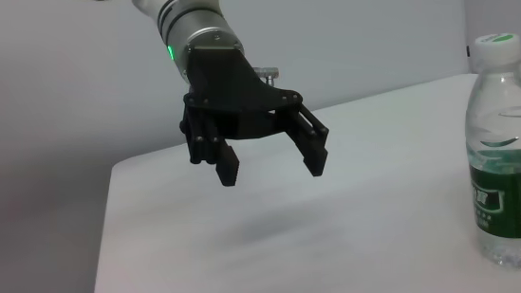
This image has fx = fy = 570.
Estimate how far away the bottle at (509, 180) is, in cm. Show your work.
Physical size ~ 18.2 cm
Opposite edges: (499, 34), (516, 268)
Apparent size = sqrt((516 - 499)**2 + (268 - 34)**2) = 235 px
Depth = focal length * physical size / apparent size = 570 * 18.2 / 235 = 44.1 cm
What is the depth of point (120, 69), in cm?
86.3
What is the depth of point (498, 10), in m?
0.88
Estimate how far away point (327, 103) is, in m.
0.96
